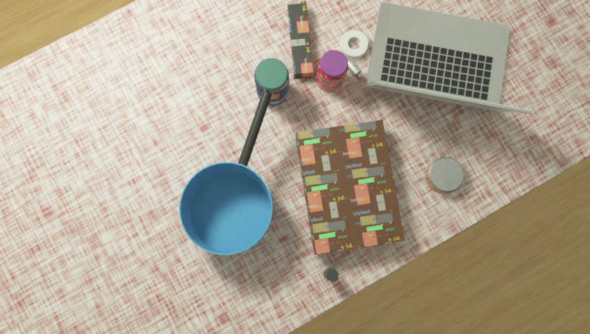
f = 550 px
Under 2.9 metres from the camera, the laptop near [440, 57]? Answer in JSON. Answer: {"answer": true}
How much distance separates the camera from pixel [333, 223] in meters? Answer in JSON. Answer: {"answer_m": 1.23}
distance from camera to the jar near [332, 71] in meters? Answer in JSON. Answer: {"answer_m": 1.22}
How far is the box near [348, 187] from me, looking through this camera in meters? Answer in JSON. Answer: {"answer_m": 1.25}
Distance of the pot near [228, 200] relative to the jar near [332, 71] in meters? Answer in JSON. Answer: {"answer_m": 0.38}
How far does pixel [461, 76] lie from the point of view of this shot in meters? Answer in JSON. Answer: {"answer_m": 1.34}
